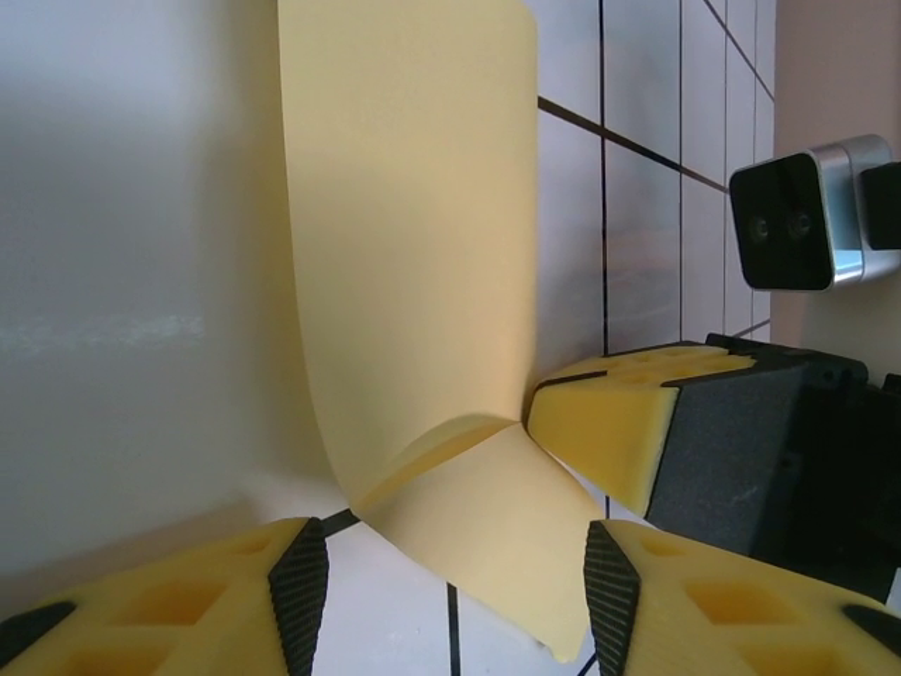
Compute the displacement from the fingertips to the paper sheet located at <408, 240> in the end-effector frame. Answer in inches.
0 inches to the left / 1 inch up / 2 inches forward.
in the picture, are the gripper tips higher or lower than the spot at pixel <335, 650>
In the picture, the gripper tips appear higher than the spot at pixel <335, 650>.
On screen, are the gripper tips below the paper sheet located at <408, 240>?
Yes.
